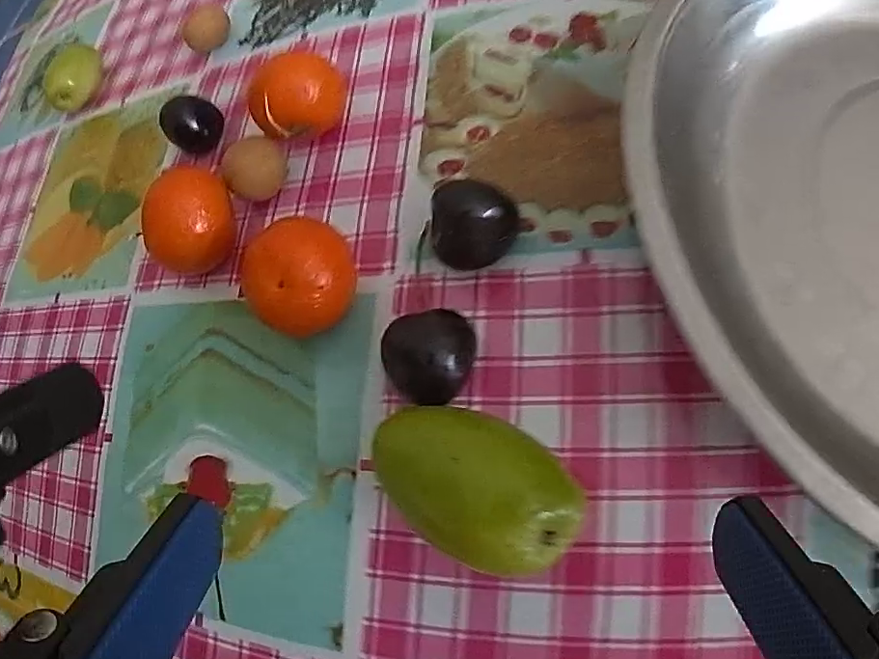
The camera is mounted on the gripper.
If a function returns true when its first argument is nearer the camera, does `check(the green apple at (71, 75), the oval green mango-like fruit at (468, 480))` return true?
no

From the camera's angle, does the oval green mango-like fruit at (468, 480) head right if it's pushed at the green apple?
no

A horizontal line sweeps down the photo from the top edge. Which of the green apple or the oval green mango-like fruit at (468, 480) does it touch first?
the green apple

For someone facing the lens head-on, which arm, right or left, could reach the green apple without crossing their body?
right

Viewing this photo on a small screen that starts at the top and scrolls down, which of the green apple or the oval green mango-like fruit at (468, 480) comes into view first?
the green apple

